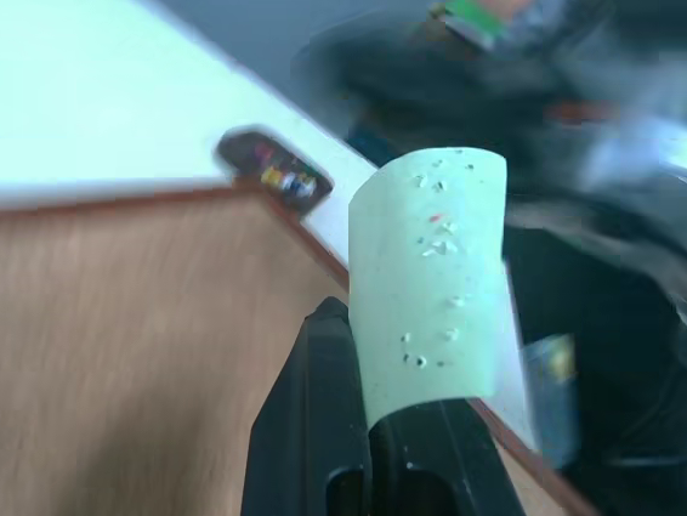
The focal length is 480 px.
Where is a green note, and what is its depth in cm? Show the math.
Pixel: (426, 216)
Endpoints: (350, 287), (501, 287)
Size in the image = 501 − 350 = 151 px
Actual size ≈ 2.5 cm
Depth = focal length × actual size / size in the image = 480 × 2.5 / 151 = 7.9 cm
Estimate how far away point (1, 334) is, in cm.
15.2
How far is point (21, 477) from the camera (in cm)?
12.7
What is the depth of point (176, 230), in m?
0.244
